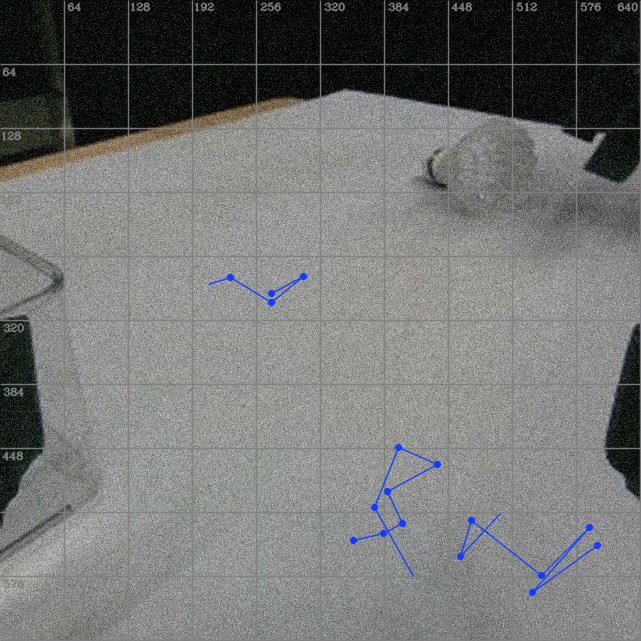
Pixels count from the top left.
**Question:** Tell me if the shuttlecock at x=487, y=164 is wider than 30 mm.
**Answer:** Yes

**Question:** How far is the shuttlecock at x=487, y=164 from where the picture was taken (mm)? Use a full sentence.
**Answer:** The camera is separated from the shuttlecock at x=487, y=164 by 395 mm.

